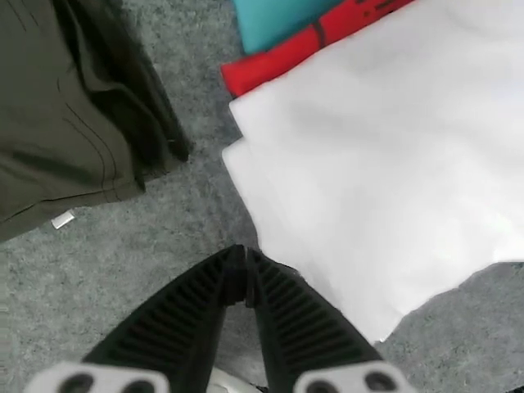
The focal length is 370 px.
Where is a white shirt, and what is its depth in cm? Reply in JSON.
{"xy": [385, 164], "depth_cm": 16.1}
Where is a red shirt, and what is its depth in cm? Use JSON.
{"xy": [286, 57], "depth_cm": 16.3}
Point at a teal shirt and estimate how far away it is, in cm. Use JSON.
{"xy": [278, 16], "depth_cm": 17.0}
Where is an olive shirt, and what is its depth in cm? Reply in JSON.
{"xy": [66, 107], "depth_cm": 20.9}
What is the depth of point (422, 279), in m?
0.177
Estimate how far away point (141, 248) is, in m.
0.244
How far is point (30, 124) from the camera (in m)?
0.212
